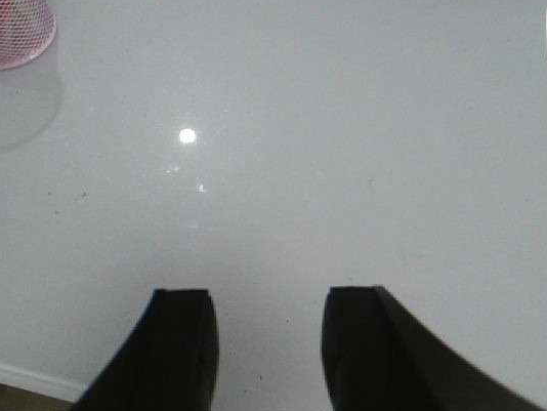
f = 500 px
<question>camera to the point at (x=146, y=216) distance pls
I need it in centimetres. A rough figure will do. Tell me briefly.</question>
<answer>Its depth is about 34 cm.</answer>
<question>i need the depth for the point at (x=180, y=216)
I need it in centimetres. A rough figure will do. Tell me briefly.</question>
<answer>It's about 34 cm away.</answer>
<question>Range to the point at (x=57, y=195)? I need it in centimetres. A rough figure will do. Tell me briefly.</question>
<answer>The camera is 34 cm from the point at (x=57, y=195).</answer>
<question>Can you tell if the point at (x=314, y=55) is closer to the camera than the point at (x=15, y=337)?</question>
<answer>no</answer>
